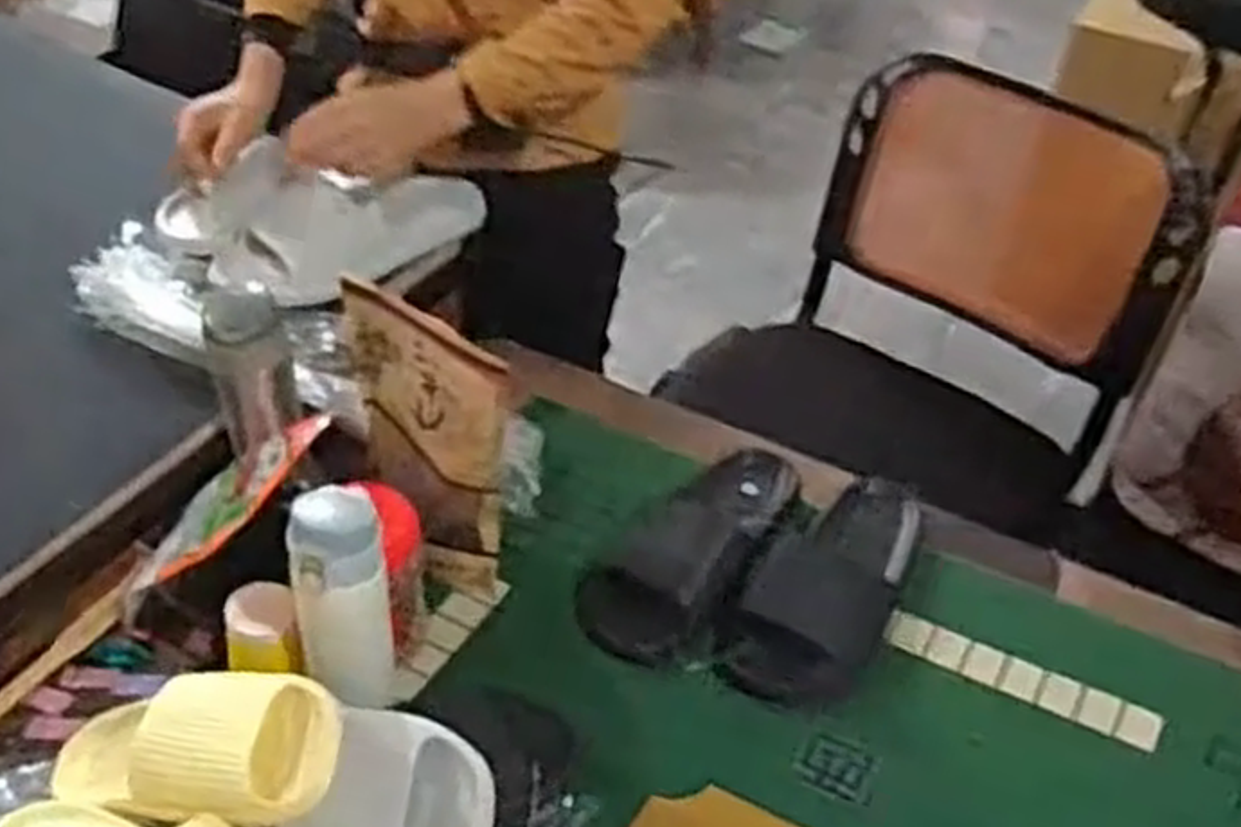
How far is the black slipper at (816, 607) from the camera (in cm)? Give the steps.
Edges: (887, 483), (763, 702)
True size across the line of sight ≈ 21.5 cm
Size in pixels = sqrt((887 - 763)^2 + (702 - 483)^2) = 252 px
Focal length ≈ 1290 px
Depth = focal length * true size / size in pixels = 1290 * 21.5 / 252 = 110.1 cm
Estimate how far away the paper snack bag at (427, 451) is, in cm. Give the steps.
Edges: (399, 296), (456, 581)
True size across the line of sight ≈ 23.9 cm
Size in pixels = sqrt((456 - 399)^2 + (581 - 296)^2) = 291 px
Depth = focal length * true size / size in pixels = 1290 * 23.9 / 291 = 105.9 cm
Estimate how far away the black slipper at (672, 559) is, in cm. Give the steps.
Edges: (750, 449), (627, 663)
True size across the line of sight ≈ 21.4 cm
Size in pixels = sqrt((750 - 627)^2 + (663 - 449)^2) = 247 px
Depth = focal length * true size / size in pixels = 1290 * 21.4 / 247 = 111.8 cm
